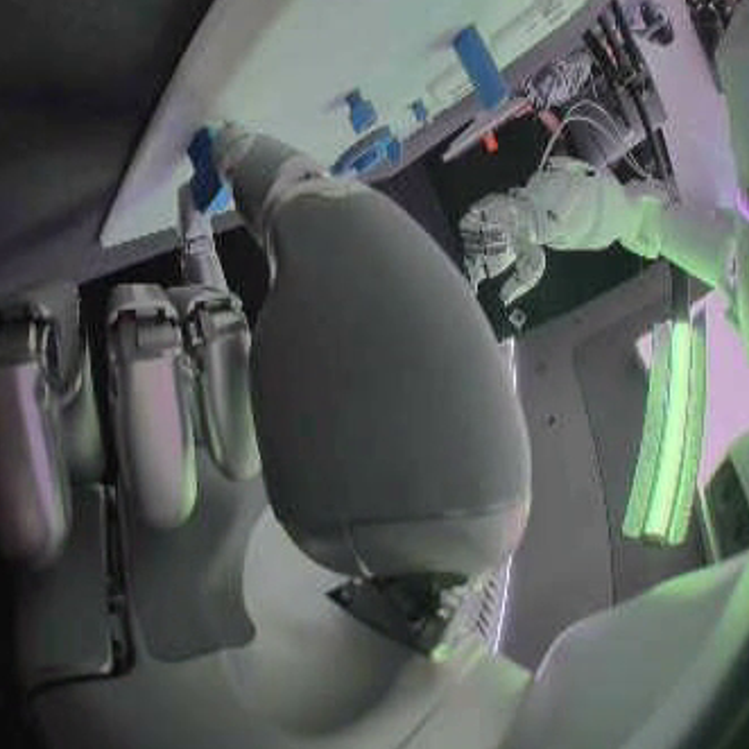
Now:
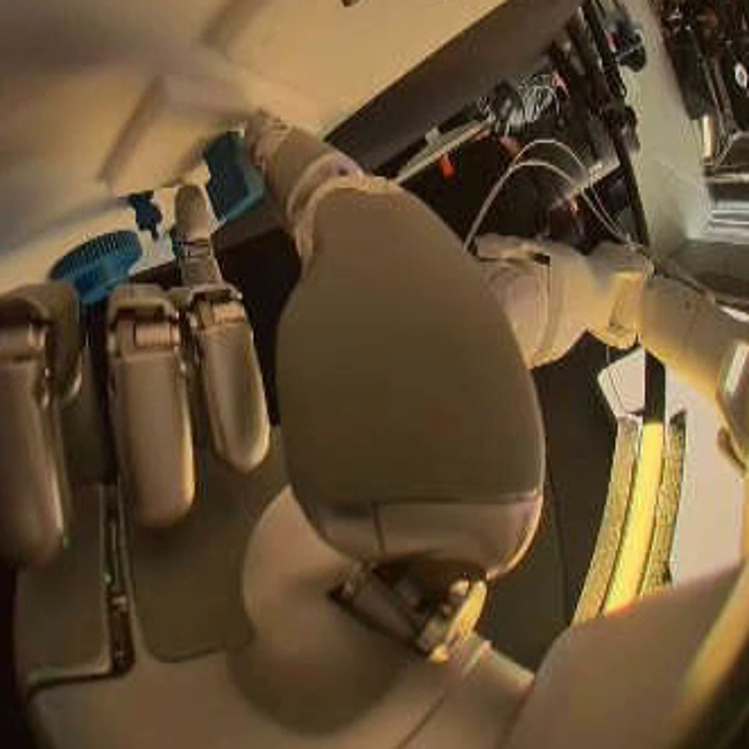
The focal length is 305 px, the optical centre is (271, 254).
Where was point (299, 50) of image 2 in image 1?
[504, 46]
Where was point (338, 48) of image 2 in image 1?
[510, 46]
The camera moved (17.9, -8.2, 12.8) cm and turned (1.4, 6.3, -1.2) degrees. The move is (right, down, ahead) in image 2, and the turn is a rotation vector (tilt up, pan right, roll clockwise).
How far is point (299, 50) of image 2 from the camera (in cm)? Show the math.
In image 1: (504, 46)
Lens distortion: too large to triangulate
Depth: about 10.1 cm
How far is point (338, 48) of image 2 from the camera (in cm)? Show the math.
In image 1: (510, 46)
Lens distortion: too large to triangulate
Depth: about 11.3 cm
